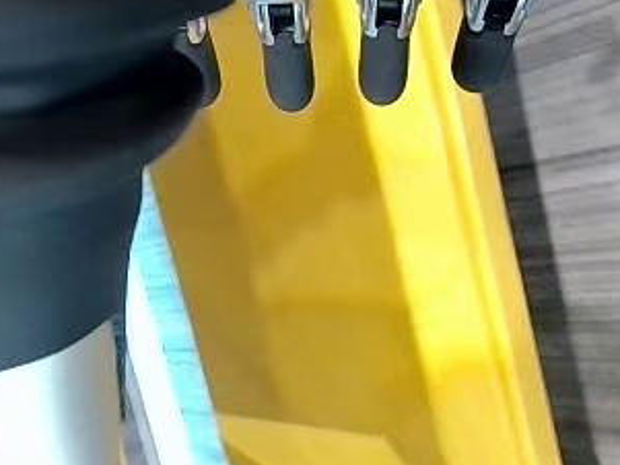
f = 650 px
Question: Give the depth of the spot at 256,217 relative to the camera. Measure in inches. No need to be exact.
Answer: 29 in

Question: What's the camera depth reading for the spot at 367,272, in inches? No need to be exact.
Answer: 24 in

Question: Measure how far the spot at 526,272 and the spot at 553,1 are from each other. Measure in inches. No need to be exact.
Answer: 12 in

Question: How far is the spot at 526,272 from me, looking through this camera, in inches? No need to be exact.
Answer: 28 in

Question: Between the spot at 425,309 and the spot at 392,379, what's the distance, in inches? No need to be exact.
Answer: 4 in

